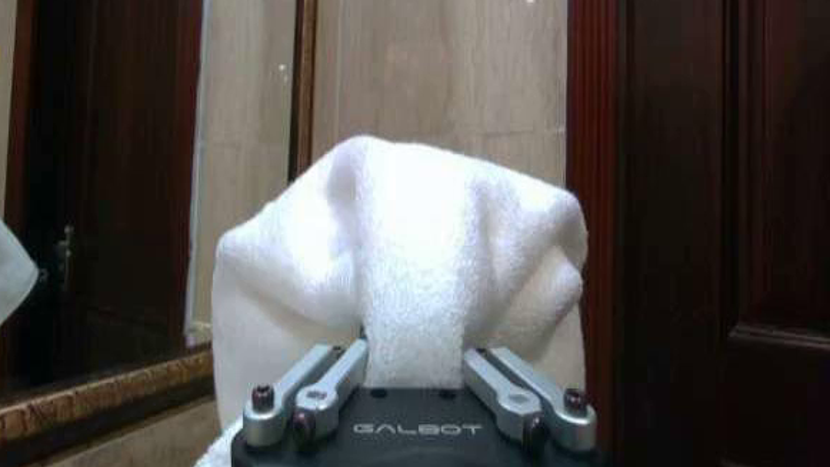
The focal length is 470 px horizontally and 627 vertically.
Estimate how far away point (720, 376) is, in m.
0.591
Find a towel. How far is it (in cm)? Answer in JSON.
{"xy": [447, 252], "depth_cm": 19.2}
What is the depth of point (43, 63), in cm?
124.8
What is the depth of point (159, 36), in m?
1.131
